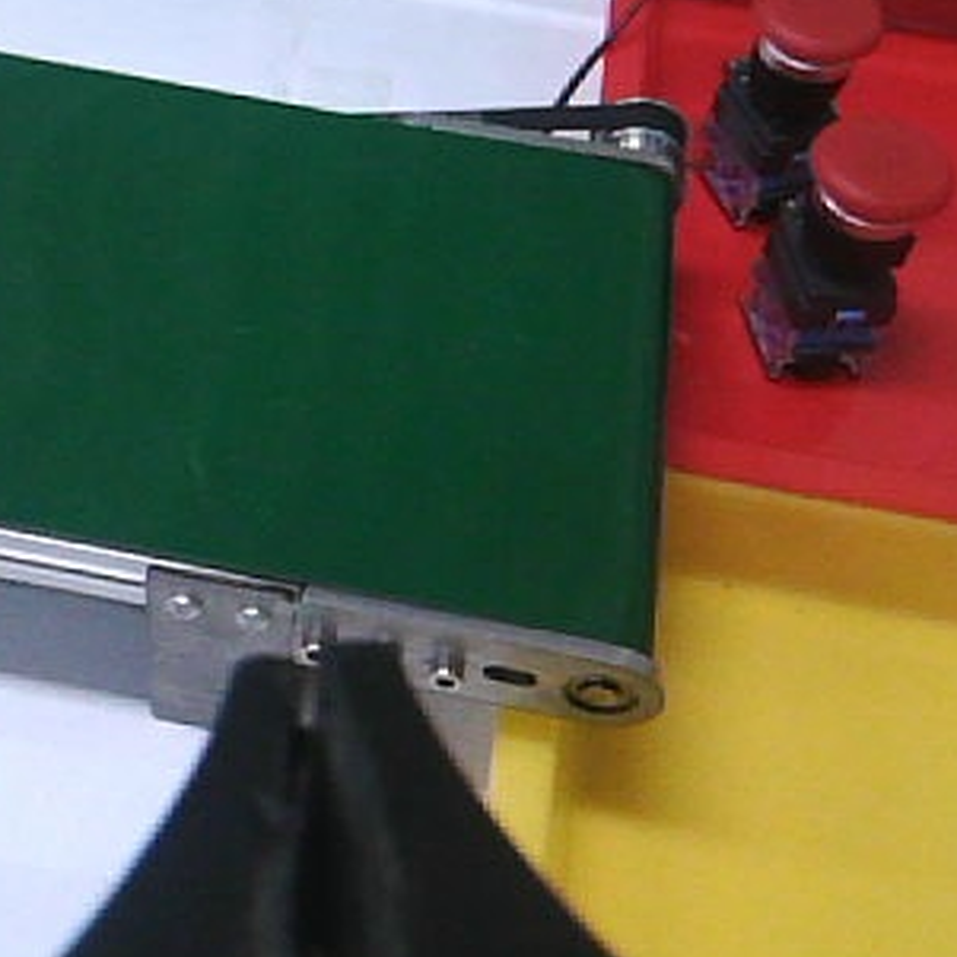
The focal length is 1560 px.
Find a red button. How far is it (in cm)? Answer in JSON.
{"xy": [815, 17], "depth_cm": 45.7}
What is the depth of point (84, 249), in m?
0.394
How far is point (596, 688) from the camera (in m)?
0.339
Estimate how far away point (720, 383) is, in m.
0.467
